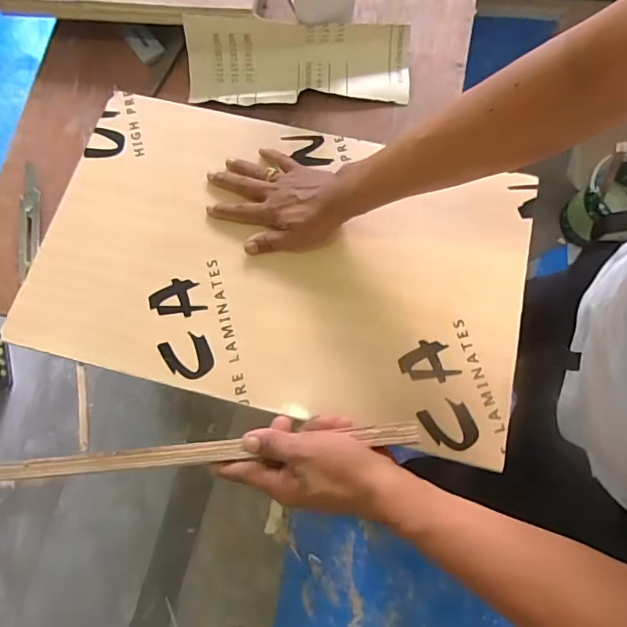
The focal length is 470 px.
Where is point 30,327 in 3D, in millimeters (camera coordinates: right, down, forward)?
(-324, 15, 529)

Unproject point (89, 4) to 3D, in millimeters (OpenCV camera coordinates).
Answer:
(-306, -423, 623)

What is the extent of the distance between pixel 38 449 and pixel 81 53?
3.497 ft

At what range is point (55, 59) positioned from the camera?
67.8 cm

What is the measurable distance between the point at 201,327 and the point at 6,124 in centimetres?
152.1

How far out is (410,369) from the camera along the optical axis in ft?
1.723

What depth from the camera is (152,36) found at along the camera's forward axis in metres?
0.659

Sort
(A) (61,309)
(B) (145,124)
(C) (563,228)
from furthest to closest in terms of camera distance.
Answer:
1. (C) (563,228)
2. (B) (145,124)
3. (A) (61,309)

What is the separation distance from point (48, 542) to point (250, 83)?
129.9cm

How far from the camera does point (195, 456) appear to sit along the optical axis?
430 mm

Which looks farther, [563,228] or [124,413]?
[563,228]

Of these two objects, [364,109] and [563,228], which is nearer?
[364,109]

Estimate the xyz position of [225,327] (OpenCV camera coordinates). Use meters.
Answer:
(-0.102, 0.016, 0.538)

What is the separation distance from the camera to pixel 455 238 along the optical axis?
0.578 metres

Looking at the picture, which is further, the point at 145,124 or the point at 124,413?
the point at 124,413

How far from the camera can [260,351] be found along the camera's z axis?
0.532 meters

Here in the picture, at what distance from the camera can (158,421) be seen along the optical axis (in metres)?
1.249

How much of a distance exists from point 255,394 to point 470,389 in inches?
9.34

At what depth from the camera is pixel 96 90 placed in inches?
26.34

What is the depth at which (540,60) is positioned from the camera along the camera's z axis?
0.343m

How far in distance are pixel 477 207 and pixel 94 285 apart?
0.479m

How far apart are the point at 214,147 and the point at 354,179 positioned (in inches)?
9.07

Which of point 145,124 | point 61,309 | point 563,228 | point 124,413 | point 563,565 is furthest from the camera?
point 563,228
